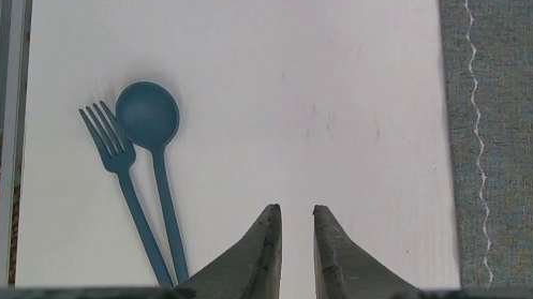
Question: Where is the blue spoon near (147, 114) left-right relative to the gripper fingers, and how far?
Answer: 100 mm left

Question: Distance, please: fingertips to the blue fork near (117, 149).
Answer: 188 mm

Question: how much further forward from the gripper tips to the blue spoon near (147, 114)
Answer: 121 mm

